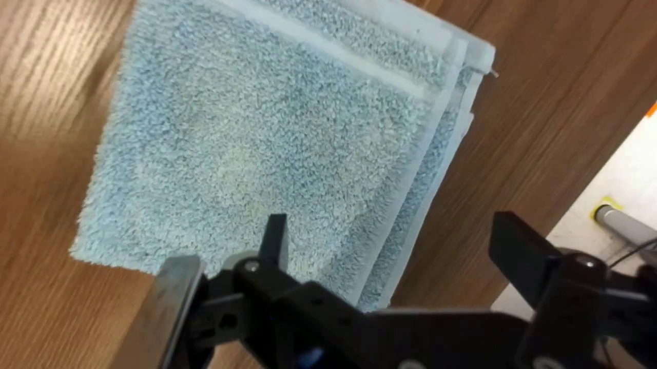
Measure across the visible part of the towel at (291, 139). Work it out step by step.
Real span: about 18.3 cm
Edge pixels: (111, 108), (447, 166)
Apparent span = sqrt((447 - 111)^2 + (166 - 108)^2) = 341 px
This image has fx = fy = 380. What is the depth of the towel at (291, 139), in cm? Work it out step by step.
Distance = focal length * real span / apparent span = 380 * 18.3 / 341 = 20.4 cm
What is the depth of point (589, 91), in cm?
23.2
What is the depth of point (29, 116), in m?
0.183
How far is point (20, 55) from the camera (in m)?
0.173
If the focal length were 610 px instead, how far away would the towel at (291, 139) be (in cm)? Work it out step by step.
Distance = focal length * real span / apparent span = 610 * 18.3 / 341 = 32.7 cm
